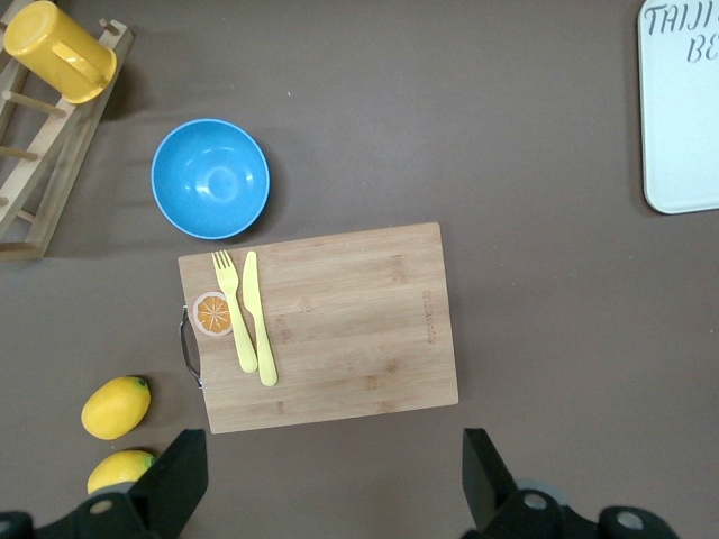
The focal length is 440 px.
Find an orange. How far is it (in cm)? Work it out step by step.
Position in the image: (210, 311)
Edges: (207, 292), (215, 336)
Span in pixels = √((215 − 207)² + (336 − 292)²) = 45 px
Physical span ≈ 5.7 cm
Depth = focal length × physical span / span in pixels = 440 × 5.7 / 45 = 55.7 cm
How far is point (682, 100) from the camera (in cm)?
52.9
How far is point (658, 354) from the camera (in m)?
0.57
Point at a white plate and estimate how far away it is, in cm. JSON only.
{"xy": [677, 33], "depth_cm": 52.1}
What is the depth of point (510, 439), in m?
0.58
